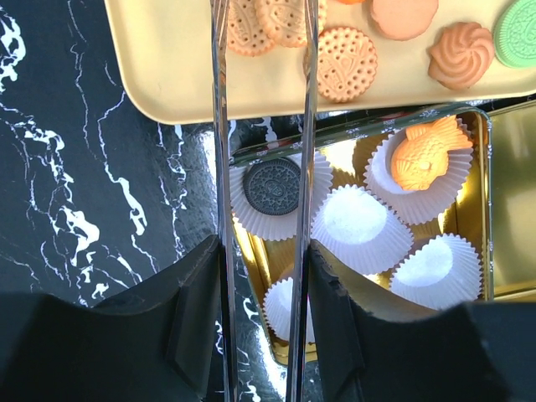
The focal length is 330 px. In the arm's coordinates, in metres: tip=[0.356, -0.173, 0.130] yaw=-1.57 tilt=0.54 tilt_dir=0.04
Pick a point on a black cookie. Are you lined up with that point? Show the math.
Black cookie: at (272, 187)
Where the gripper would land: (269, 187)
Offset right in the picture ≈ 0.002 m
Offset up in the picture ≈ 0.000 m
Picture right, in the arm's axes = (cos(yaw), sin(yaw)) = (cos(-1.57), sin(-1.57)) = (0.001, -1.000)
Picture up, in the arm's axes = (-sin(yaw), cos(yaw)) = (1.000, 0.001)
Move = offset right * picture right + offset up * picture up = 0.002 * (0.001, -1.000) + 0.000 * (1.000, 0.001) = (0.000, -0.002) m
Target = tip + move = (0.356, -0.173) + (0.000, -0.002) = (0.356, -0.175) m
Length of the move = sqrt(0.000^2 + (-0.002)^2) = 0.002 m
Lined up (within 0.02 m)? 0.002 < 0.02, so yes
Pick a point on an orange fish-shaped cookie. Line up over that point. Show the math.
Orange fish-shaped cookie: at (425, 152)
Where the gripper would land: (269, 187)
Offset right in the picture ≈ 0.105 m
Offset up in the picture ≈ 0.030 m
Picture right, in the arm's axes = (cos(yaw), sin(yaw)) = (cos(-1.57), sin(-1.57)) = (0.001, -1.000)
Picture up, in the arm's axes = (-sin(yaw), cos(yaw)) = (1.000, 0.001)
Move = offset right * picture right + offset up * picture up = 0.105 * (0.001, -1.000) + 0.030 * (1.000, 0.001) = (0.030, -0.105) m
Target = tip + move = (0.356, -0.173) + (0.030, -0.105) = (0.386, -0.278) m
Length of the move = sqrt(0.030^2 + (-0.105)^2) = 0.109 m
Lined up already (within 0.02 m)? 0.109 >= 0.02, so no
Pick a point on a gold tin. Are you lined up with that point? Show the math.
Gold tin: at (485, 167)
Where the gripper would land: (269, 187)
Offset right in the picture ≈ 0.137 m
Offset up in the picture ≈ 0.024 m
Picture right, in the arm's axes = (cos(yaw), sin(yaw)) = (cos(-1.57), sin(-1.57)) = (0.001, -1.000)
Picture up, in the arm's axes = (-sin(yaw), cos(yaw)) = (1.000, 0.001)
Move = offset right * picture right + offset up * picture up = 0.137 * (0.001, -1.000) + 0.024 * (1.000, 0.001) = (0.024, -0.137) m
Target = tip + move = (0.356, -0.173) + (0.024, -0.137) = (0.380, -0.310) m
Length of the move = sqrt(0.024^2 + (-0.137)^2) = 0.139 m
Lined up (within 0.02 m)? 0.139 >= 0.02, so no
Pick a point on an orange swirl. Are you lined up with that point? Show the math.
Orange swirl: at (461, 54)
Where the gripper would land: (269, 187)
Offset right in the picture ≈ 0.124 m
Offset up in the picture ≈ 0.092 m
Picture right, in the arm's axes = (cos(yaw), sin(yaw)) = (cos(-1.57), sin(-1.57)) = (0.001, -1.000)
Picture up, in the arm's axes = (-sin(yaw), cos(yaw)) = (1.000, 0.001)
Move = offset right * picture right + offset up * picture up = 0.124 * (0.001, -1.000) + 0.092 * (1.000, 0.001) = (0.092, -0.124) m
Target = tip + move = (0.356, -0.173) + (0.092, -0.124) = (0.448, -0.297) m
Length of the move = sqrt(0.092^2 + (-0.124)^2) = 0.154 m
Lined up (within 0.02 m)? 0.154 >= 0.02, so no
